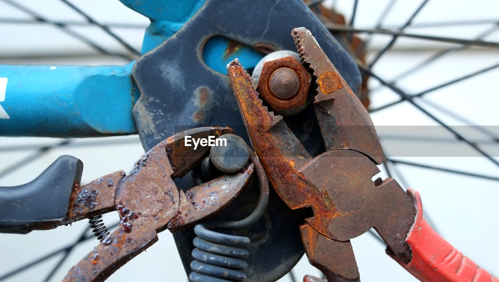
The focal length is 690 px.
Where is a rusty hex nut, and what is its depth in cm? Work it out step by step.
Location: (284, 83)
Opposite edges: (278, 58), (289, 108)
Span in the image = sqrt((289 - 278)^2 + (108 - 58)^2) = 51 px
True span ≈ 1.5 cm
Distance from the camera = focal length * true span / span in the image = 690 * 1.5 / 51 = 20.3 cm
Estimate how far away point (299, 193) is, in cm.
19.9
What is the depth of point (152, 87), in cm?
21.7
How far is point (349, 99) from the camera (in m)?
0.202
